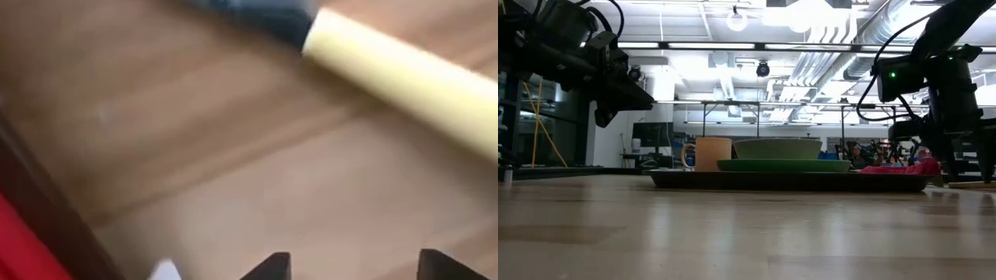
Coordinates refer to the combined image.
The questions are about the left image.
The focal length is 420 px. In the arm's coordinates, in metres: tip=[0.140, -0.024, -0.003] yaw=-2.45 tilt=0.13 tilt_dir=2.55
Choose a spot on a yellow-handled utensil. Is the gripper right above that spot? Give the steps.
Yellow-handled utensil: pixel (461, 109)
Spot straight below the gripper: (348, 244)
Gap right in the picture: about 0.022 m
Gap up in the picture: about 0.041 m
Picture right, in the arm's axes = (cos(yaw), sin(yaw)) = (cos(-2.45), sin(-2.45)) = (-0.770, -0.638)
Picture up, in the arm's axes = (-sin(yaw), cos(yaw)) = (0.638, -0.770)
Move = gap right * picture right + gap up * picture up = 0.022 * (-0.770, -0.638) + 0.041 * (0.638, -0.770) = (0.009, -0.046) m
Goal = tip + move = (0.140, -0.024) + (0.009, -0.046) = (0.149, -0.070) m
Length of the move = sqrt(0.009^2 + (-0.046)^2) = 0.047 m
Lined up (within 0.02 m)? 0.047 >= 0.02, so no
